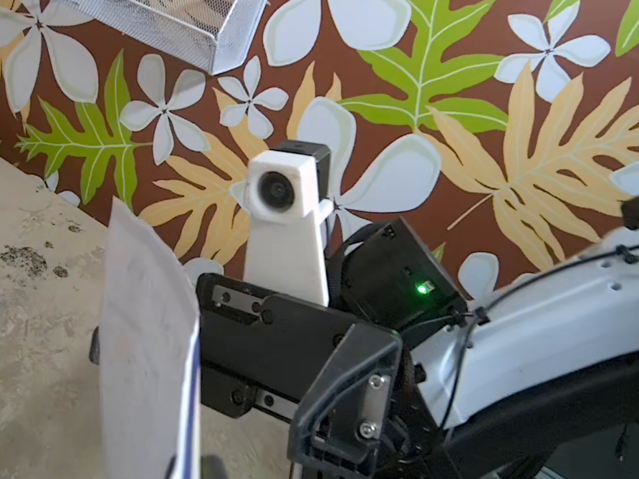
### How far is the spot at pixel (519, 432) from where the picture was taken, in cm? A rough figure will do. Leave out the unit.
39

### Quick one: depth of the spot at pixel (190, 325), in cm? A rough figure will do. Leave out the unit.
9

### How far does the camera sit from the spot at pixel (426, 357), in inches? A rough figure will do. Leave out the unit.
14

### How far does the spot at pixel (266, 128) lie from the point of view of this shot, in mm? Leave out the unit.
659

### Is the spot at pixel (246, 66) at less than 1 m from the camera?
Yes.

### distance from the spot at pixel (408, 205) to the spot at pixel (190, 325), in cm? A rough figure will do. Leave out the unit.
61

